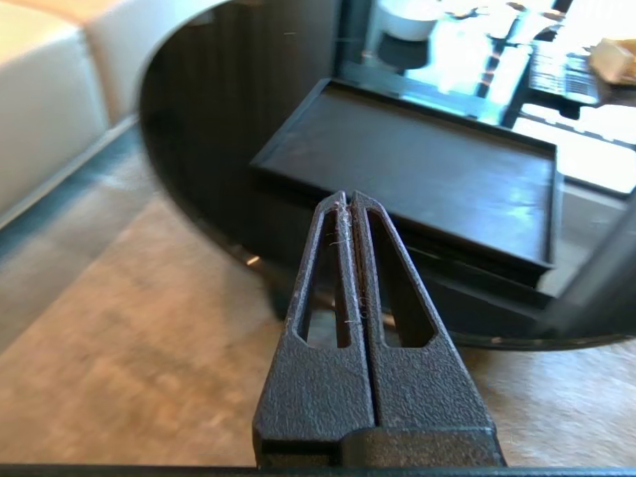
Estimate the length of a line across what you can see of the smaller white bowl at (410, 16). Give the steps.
True size ≈ 9.8 cm
Edge pixels: (383, 15), (438, 19)
Apparent size = √((438 − 383)² + (19 − 15)²) = 55 px
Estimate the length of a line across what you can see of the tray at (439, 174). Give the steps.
True size ≈ 35.5 cm
Edge pixels: (290, 116), (557, 220)
Apparent size = √((557 − 290)² + (220 − 116)²) = 287 px
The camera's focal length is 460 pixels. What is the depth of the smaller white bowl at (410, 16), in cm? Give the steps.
Depth = focal length × true size / apparent size = 460 × 9.8 / 55 = 82.0 cm
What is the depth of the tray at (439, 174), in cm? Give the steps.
Depth = focal length × true size / apparent size = 460 × 35.5 / 287 = 56.9 cm
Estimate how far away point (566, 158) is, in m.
0.635
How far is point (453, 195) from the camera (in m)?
0.541
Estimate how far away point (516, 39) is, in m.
0.876
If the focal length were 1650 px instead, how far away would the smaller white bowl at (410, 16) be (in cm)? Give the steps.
Depth = focal length × true size / apparent size = 1650 × 9.8 / 55 = 294.0 cm
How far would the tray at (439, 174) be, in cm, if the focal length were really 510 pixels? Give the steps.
Depth = focal length × true size / apparent size = 510 × 35.5 / 287 = 63.1 cm
